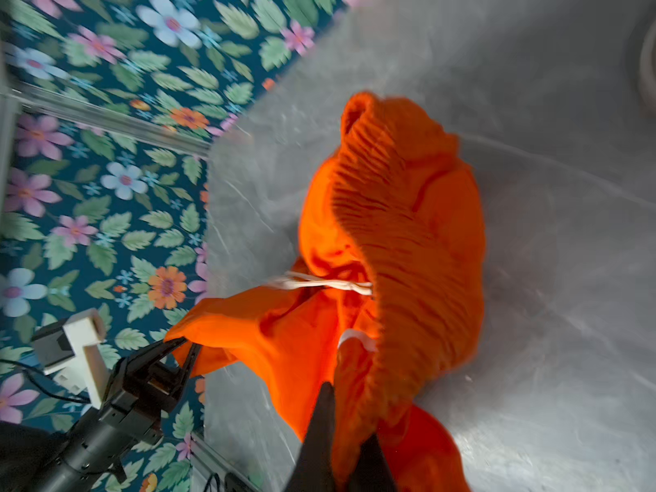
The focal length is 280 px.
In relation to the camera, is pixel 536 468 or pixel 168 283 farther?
pixel 168 283

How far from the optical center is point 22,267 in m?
0.58

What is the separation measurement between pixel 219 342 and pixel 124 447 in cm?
14.5

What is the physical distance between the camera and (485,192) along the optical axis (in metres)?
0.26

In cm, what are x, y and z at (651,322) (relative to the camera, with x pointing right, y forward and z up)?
(21.9, 17.8, -4.9)

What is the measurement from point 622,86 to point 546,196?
8.6cm

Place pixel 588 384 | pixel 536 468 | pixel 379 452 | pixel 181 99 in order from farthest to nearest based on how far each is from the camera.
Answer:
pixel 181 99 → pixel 536 468 → pixel 588 384 → pixel 379 452

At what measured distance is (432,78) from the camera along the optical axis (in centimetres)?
30.3

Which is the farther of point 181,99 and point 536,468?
point 181,99

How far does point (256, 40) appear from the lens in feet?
1.62

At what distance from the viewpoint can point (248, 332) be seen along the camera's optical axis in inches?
10.57

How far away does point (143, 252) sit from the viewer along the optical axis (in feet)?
2.38

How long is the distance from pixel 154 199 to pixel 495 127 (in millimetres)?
802

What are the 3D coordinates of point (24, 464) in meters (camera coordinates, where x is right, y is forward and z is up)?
(-0.270, 0.263, -0.181)

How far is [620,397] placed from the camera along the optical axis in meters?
0.19

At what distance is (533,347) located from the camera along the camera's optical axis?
0.23m

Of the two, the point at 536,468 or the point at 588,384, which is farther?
the point at 536,468

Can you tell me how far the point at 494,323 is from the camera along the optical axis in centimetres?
24.7

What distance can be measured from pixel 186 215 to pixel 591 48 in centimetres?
86.3

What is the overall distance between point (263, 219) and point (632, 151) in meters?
0.50

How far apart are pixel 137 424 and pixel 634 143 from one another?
481 mm

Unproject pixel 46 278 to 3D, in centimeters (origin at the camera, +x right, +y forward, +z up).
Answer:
(-59.1, 60.3, -6.2)

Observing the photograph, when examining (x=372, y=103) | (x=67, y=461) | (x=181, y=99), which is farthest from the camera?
(x=181, y=99)
